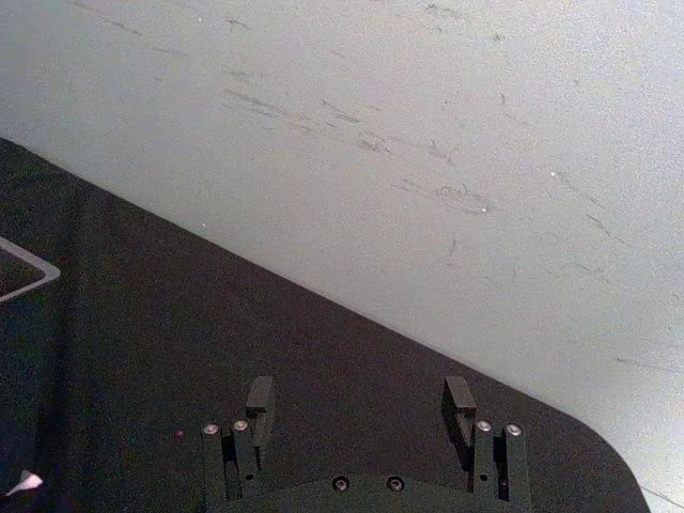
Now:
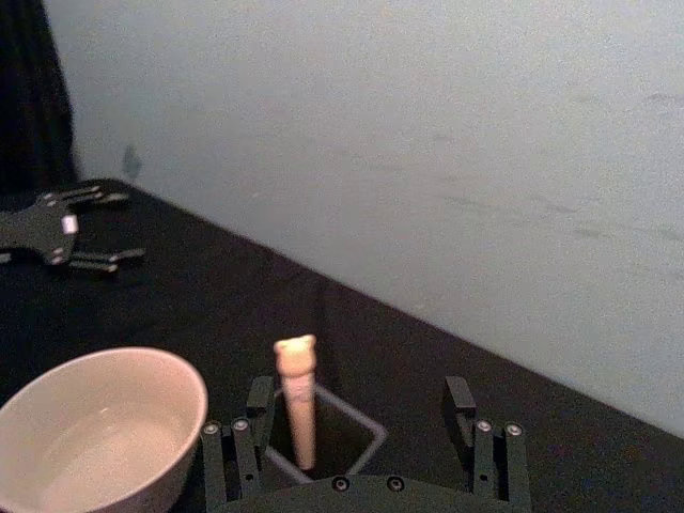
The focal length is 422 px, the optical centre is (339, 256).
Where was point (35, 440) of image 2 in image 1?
out of view
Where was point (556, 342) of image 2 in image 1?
[332, 262]
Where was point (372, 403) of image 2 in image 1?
[113, 312]
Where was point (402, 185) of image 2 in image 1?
[185, 74]
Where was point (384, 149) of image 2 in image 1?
[166, 25]
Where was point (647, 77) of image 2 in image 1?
out of view
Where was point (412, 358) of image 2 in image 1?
[177, 272]
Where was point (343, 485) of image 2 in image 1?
on the gripper
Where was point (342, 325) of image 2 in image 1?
[94, 232]
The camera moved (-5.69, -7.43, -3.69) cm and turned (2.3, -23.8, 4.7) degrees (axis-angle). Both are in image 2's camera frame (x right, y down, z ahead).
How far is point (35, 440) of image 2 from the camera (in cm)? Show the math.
Match in image 1: out of view, so can't triangulate
Estimated depth ~ 29.5 cm
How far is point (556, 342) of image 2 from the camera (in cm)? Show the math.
Match in image 1: (332, 262)
Lens distortion: small
With the camera's turn undone = (332, 262) rotated by (-2.3, 23.8, -4.7) degrees = (518, 273)
Shift in y = 273 - 342 = -69 px
Pixels from centre = 273 - 256 = 17 px
Depth = (focal length * move down - pixels from centre * move ahead) / shift = (422 * (-7.43) - 17 * (-3.69)) / (-69) = (-3135.46 - (-62.73)) / (-69) = -3072.73 / (-69) = 44.5 cm
